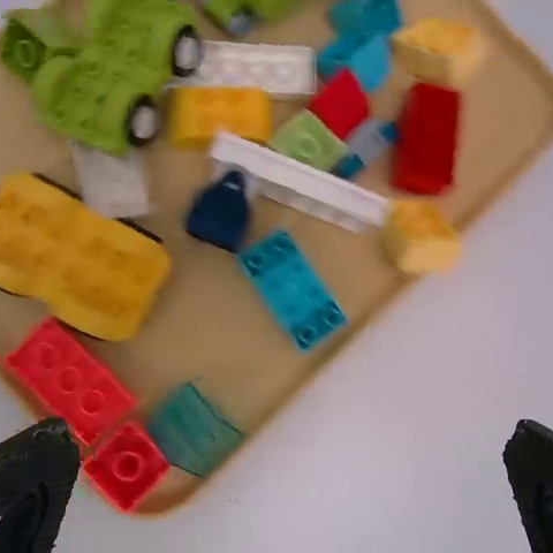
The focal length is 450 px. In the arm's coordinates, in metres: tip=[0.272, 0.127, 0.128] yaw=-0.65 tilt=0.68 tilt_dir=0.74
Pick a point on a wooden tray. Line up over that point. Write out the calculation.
Wooden tray: pixel (243, 358)
Where the gripper would land: (248, 403)
Offset right in the picture ≈ -0.003 m
Offset up in the picture ≈ 0.025 m
Picture right, in the arm's axes = (cos(yaw), sin(yaw)) = (cos(-0.65), sin(-0.65)) = (0.796, -0.605)
Picture up, in the arm's axes = (-sin(yaw), cos(yaw)) = (0.605, 0.796)
Move = offset right × picture right + offset up × picture up = -0.003 × (0.796, -0.605) + 0.025 × (0.605, 0.796) = (0.013, 0.022) m
Target = tip + move = (0.272, 0.127) + (0.013, 0.022) = (0.285, 0.149) m
Length of the move = √(0.013² + 0.022²) = 0.026 m
Lined up already (within 0.02 m)? 0.026 ≥ 0.02, so no
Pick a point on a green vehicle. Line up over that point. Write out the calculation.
Green vehicle: pixel (118, 88)
Where the gripper would land: (248, 403)
Offset right in the picture ≈ -0.072 m
Offset up in the picture ≈ 0.160 m
Picture right, in the arm's axes = (cos(yaw), sin(yaw)) = (cos(-0.65), sin(-0.65)) = (0.796, -0.605)
Picture up, in the arm's axes = (-sin(yaw), cos(yaw)) = (0.605, 0.796)
Move = offset right × picture right + offset up × picture up = -0.072 × (0.796, -0.605) + 0.160 × (0.605, 0.796) = (0.039, 0.171) m
Target = tip + move = (0.272, 0.127) + (0.039, 0.171) = (0.311, 0.298) m
Length of the move = √(0.039² + 0.171²) = 0.175 m
Lined up already (within 0.02 m)? 0.175 ≥ 0.02, so no
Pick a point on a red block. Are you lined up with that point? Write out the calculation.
Red block: pixel (69, 380)
Where the gripper would land: (248, 403)
Offset right in the picture ≈ -0.092 m
Offset up in the picture ≈ 0.013 m
Picture right, in the arm's axes = (cos(yaw), sin(yaw)) = (cos(-0.65), sin(-0.65)) = (0.796, -0.605)
Picture up, in the arm's axes = (-sin(yaw), cos(yaw)) = (0.605, 0.796)
Move = offset right × picture right + offset up × picture up = -0.092 × (0.796, -0.605) + 0.013 × (0.605, 0.796) = (-0.065, 0.066) m
Target = tip + move = (0.272, 0.127) + (-0.065, 0.066) = (0.207, 0.193) m
Length of the move = √((-0.065)² + 0.066²) = 0.093 m
Lined up (within 0.02 m)? 0.093 ≥ 0.02, so no
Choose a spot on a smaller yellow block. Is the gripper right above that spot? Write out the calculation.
Smaller yellow block: pixel (217, 114)
Where the gripper would land: (248, 403)
Offset right in the picture ≈ -0.022 m
Offset up in the picture ≈ 0.161 m
Picture right, in the arm's axes = (cos(yaw), sin(yaw)) = (cos(-0.65), sin(-0.65)) = (0.796, -0.605)
Picture up, in the arm's axes = (-sin(yaw), cos(yaw)) = (0.605, 0.796)
Move = offset right × picture right + offset up × picture up = -0.022 × (0.796, -0.605) + 0.161 × (0.605, 0.796) = (0.080, 0.141) m
Target = tip + move = (0.272, 0.127) + (0.080, 0.141) = (0.352, 0.268) m
Length of the move = √(0.080² + 0.141²) = 0.162 m
Lined up (within 0.02 m)? 0.162 ≥ 0.02, so no
